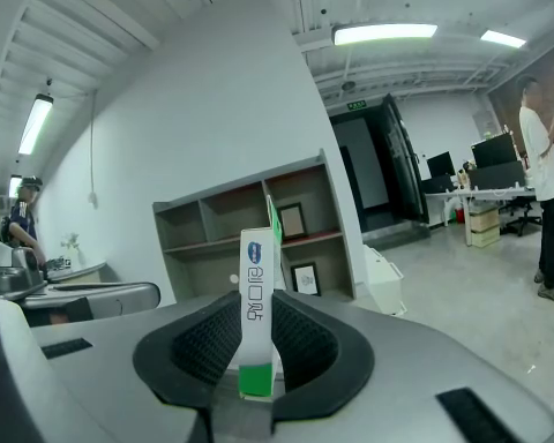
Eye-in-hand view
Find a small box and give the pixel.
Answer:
(256, 307)
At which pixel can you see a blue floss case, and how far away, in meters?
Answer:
not in view
